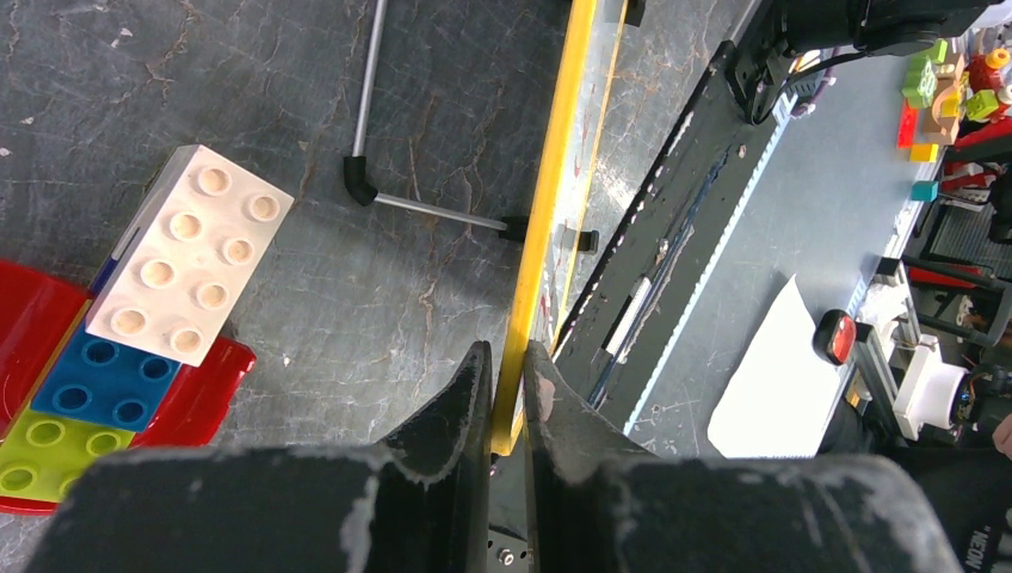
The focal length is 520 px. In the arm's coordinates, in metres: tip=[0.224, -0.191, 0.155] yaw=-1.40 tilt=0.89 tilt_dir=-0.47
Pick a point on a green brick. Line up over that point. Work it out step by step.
Green brick: at (50, 448)
Spot straight below the gripper: (339, 276)
Gap right in the image: about -0.114 m
Gap up in the image: about -0.036 m
Image right, in the arm's axes = (cos(yaw), sin(yaw)) = (cos(-1.40), sin(-1.40)) = (0.170, -0.985)
Image up, in the arm's axes = (-sin(yaw), cos(yaw)) = (0.985, 0.170)
Move = gap right * image right + gap up * image up = -0.114 * (0.170, -0.985) + (-0.036) * (0.985, 0.170) = (-0.055, 0.106) m
Target = tip + move = (0.224, -0.191) + (-0.055, 0.106) = (0.169, -0.085) m
Distance to move = sqrt((-0.055)^2 + 0.106^2) = 0.119 m
Already lined up (within 0.02 m)? 0.119 >= 0.02, so no
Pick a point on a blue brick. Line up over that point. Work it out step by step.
Blue brick: at (106, 382)
Spot straight below the gripper: (339, 276)
Gap right in the image: about -0.097 m
Gap up in the image: about -0.015 m
Image right, in the arm's axes = (cos(yaw), sin(yaw)) = (cos(-1.40), sin(-1.40)) = (0.170, -0.985)
Image up, in the arm's axes = (-sin(yaw), cos(yaw)) = (0.985, 0.170)
Move = gap right * image right + gap up * image up = -0.097 * (0.170, -0.985) + (-0.015) * (0.985, 0.170) = (-0.031, 0.093) m
Target = tip + move = (0.224, -0.191) + (-0.031, 0.093) = (0.193, -0.098) m
Distance to move = sqrt((-0.031)^2 + 0.093^2) = 0.098 m
Already lined up (within 0.02 m)? 0.098 >= 0.02, so no
